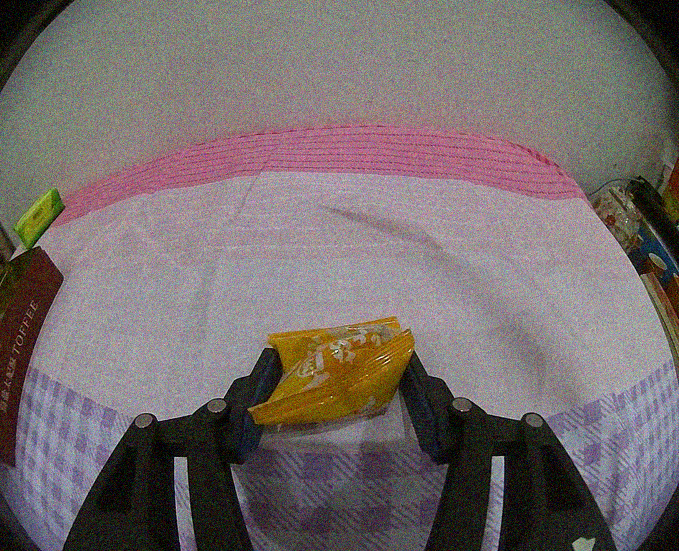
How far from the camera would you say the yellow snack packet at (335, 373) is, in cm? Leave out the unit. 8.9
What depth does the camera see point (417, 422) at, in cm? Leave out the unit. 7.9
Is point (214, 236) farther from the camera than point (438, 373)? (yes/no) Yes
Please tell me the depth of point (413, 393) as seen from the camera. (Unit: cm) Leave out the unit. 8.6
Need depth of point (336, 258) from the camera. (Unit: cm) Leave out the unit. 16.7
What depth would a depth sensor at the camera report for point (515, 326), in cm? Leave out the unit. 13.1
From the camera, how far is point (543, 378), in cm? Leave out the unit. 10.8
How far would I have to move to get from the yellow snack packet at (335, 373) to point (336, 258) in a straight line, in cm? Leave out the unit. 9.2
